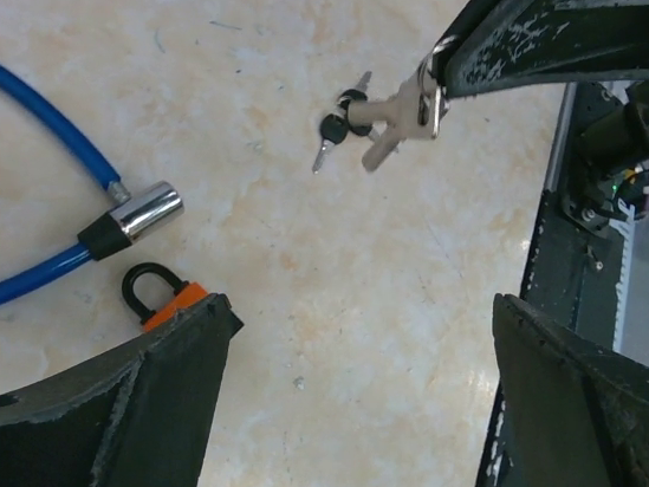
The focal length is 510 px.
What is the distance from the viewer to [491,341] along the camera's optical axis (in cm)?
42.5

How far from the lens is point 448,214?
1.449ft

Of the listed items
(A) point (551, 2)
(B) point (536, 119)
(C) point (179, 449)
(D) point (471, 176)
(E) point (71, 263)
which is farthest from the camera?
(B) point (536, 119)

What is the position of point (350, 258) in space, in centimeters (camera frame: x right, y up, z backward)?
(2.0, -1.1, -39.0)

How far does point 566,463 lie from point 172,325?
0.086 meters

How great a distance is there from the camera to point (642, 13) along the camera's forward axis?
0.141 meters

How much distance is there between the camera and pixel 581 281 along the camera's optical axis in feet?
1.592

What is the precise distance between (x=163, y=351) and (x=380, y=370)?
0.292 meters

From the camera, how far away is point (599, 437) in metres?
0.077

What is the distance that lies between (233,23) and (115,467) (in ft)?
1.254

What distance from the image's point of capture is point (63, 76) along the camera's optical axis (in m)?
0.337

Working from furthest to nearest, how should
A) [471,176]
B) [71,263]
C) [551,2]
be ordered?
1. [471,176]
2. [71,263]
3. [551,2]

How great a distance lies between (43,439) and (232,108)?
1.122ft

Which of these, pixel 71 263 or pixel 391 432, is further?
pixel 391 432

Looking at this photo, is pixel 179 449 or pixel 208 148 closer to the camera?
pixel 179 449

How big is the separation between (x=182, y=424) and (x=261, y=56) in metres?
0.346

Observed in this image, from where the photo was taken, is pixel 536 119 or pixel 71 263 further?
pixel 536 119

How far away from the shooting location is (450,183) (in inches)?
17.77

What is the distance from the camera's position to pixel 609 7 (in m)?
0.138

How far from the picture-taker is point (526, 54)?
0.473 feet

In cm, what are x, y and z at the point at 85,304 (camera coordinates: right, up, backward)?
(-13.9, -3.6, -30.8)

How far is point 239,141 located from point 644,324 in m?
0.449

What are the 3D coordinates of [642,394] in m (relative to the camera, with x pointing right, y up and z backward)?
(0.048, -0.023, -0.074)
